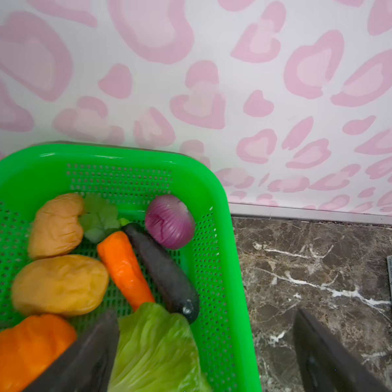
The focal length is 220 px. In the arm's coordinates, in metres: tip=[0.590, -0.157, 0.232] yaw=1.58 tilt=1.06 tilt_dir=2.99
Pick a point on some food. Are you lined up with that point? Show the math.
Food: pixel (61, 285)
Where the gripper would land if lowered vertically: (162, 336)
Gap right in the image ~ -0.105 m
Gap up in the image ~ 0.045 m
Image right, in the arm's axes = (cos(yaw), sin(yaw)) = (cos(1.58), sin(1.58)) = (-0.009, 1.000)
Image up, in the arm's axes = (-sin(yaw), cos(yaw)) = (-1.000, -0.009)
Move = gap right * image right + gap up * image up = -0.105 * (-0.009, 1.000) + 0.045 * (-1.000, -0.009) = (-0.044, -0.105) m
New position = tip + move = (0.590, -0.157) + (-0.044, -0.105) = (0.546, -0.262) m
Distance to move = sqrt((-0.044)**2 + (-0.105)**2) = 0.114 m
Lined up (within 0.02 m)? 0.114 >= 0.02, so no
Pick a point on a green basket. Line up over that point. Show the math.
Green basket: pixel (109, 153)
Where the gripper would land if lowered vertically: (162, 336)
Gap right in the image ~ -0.085 m
Gap up in the image ~ 0.190 m
Image right, in the arm's axes = (cos(yaw), sin(yaw)) = (cos(1.58), sin(1.58)) = (-0.009, 1.000)
Image up, in the arm's axes = (-sin(yaw), cos(yaw)) = (-1.000, -0.009)
Move = gap right * image right + gap up * image up = -0.085 * (-0.009, 1.000) + 0.190 * (-1.000, -0.009) = (-0.189, -0.087) m
New position = tip + move = (0.590, -0.157) + (-0.189, -0.087) = (0.401, -0.244) m
Distance to move = sqrt((-0.189)**2 + (-0.087)**2) = 0.208 m
Lined up to begin with (within 0.02 m)? 0.208 >= 0.02, so no
